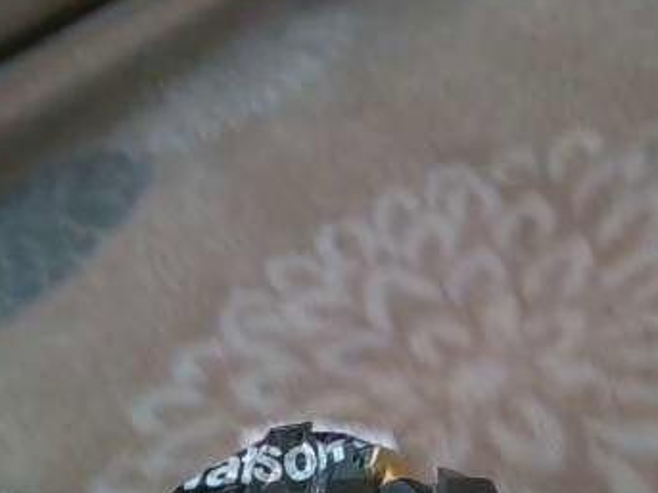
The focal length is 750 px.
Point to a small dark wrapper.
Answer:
(258, 470)

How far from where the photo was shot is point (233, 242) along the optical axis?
1.944ft

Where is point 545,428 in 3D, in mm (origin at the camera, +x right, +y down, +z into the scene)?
(95, 80, 319)

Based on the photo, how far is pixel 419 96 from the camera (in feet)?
2.174

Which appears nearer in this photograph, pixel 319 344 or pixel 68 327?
pixel 319 344

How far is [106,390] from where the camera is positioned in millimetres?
499

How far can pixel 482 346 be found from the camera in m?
0.378

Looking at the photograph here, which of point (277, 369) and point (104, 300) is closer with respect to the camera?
point (277, 369)

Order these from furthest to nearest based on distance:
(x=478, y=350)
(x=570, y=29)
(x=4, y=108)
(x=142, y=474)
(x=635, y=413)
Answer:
(x=4, y=108) → (x=570, y=29) → (x=142, y=474) → (x=478, y=350) → (x=635, y=413)

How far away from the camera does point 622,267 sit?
379mm

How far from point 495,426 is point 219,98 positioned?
2.142 feet

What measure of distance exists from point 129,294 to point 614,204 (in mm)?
366

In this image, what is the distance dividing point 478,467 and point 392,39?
1.899 ft

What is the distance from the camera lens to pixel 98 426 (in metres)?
0.467

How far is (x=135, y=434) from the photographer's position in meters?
0.444

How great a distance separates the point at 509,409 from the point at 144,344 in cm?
28.2

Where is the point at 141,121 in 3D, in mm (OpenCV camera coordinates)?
(-232, -152, 964)

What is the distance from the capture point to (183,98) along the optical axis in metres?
0.963
